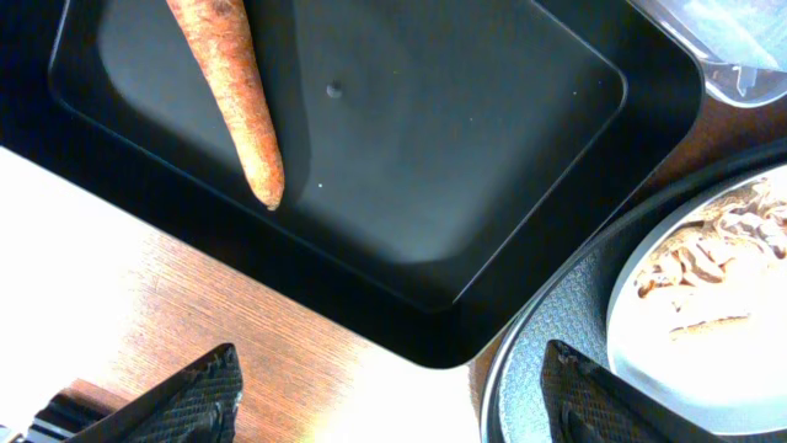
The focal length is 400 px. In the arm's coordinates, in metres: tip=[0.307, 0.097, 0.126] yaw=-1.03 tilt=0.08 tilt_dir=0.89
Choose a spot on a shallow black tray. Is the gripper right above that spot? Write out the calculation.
Shallow black tray: at (406, 160)
Going straight down, the gripper lands at: (400, 193)
Error right in the image ≈ 0.003 m
Error up in the image ≈ 0.019 m
Image right, in the arm's axes = (cos(yaw), sin(yaw)) = (cos(-1.03), sin(-1.03)) = (0.515, -0.857)
Image up, in the arm's axes = (-sin(yaw), cos(yaw)) = (0.857, 0.515)
Move = error right × image right + error up × image up = 0.003 × (0.515, -0.857) + 0.019 × (0.857, 0.515) = (0.018, 0.007) m
Target = tip + move = (0.307, 0.097) + (0.018, 0.007) = (0.325, 0.104) m
Length of the move = √(0.018² + 0.007²) = 0.019 m
Lined up (within 0.02 m)? 0.019 < 0.02, so yes
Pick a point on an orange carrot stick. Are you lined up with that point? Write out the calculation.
Orange carrot stick: at (234, 100)
Going straight down, the gripper lands at: (400, 193)
Error right in the image ≈ -0.073 m
Error up in the image ≈ 0.051 m
Image right, in the arm's axes = (cos(yaw), sin(yaw)) = (cos(-1.03), sin(-1.03)) = (0.515, -0.857)
Image up, in the arm's axes = (-sin(yaw), cos(yaw)) = (0.857, 0.515)
Move = error right × image right + error up × image up = -0.073 × (0.515, -0.857) + 0.051 × (0.857, 0.515) = (0.006, 0.089) m
Target = tip + move = (0.307, 0.097) + (0.006, 0.089) = (0.313, 0.186) m
Length of the move = √(0.006² + 0.089²) = 0.089 m
Lined up (within 0.02 m)? 0.089 ≥ 0.02, so no
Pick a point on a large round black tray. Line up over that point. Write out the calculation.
Large round black tray: at (519, 400)
Going straight down, the gripper lands at: (400, 193)
Error right in the image ≈ 0.083 m
Error up in the image ≈ -0.147 m
Image right, in the arm's axes = (cos(yaw), sin(yaw)) = (cos(-1.03), sin(-1.03)) = (0.515, -0.857)
Image up, in the arm's axes = (-sin(yaw), cos(yaw)) = (0.857, 0.515)
Move = error right × image right + error up × image up = 0.083 × (0.515, -0.857) + (-0.147) × (0.857, 0.515) = (-0.083, -0.147) m
Target = tip + move = (0.307, 0.097) + (-0.083, -0.147) = (0.224, -0.050) m
Length of the move = √((-0.083)² + (-0.147)²) = 0.169 m
Already lined up (within 0.02 m)? 0.169 ≥ 0.02, so no
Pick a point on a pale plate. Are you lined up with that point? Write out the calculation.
Pale plate: at (738, 357)
Going straight down, the gripper lands at: (400, 193)
Error right in the image ≈ 0.220 m
Error up in the image ≈ -0.108 m
Image right, in the arm's axes = (cos(yaw), sin(yaw)) = (cos(-1.03), sin(-1.03)) = (0.515, -0.857)
Image up, in the arm's axes = (-sin(yaw), cos(yaw)) = (0.857, 0.515)
Move = error right × image right + error up × image up = 0.220 × (0.515, -0.857) + (-0.108) × (0.857, 0.515) = (0.021, -0.244) m
Target = tip + move = (0.307, 0.097) + (0.021, -0.244) = (0.328, -0.147) m
Length of the move = √(0.021² + (-0.244)²) = 0.245 m
Lined up (within 0.02 m)? 0.245 ≥ 0.02, so no
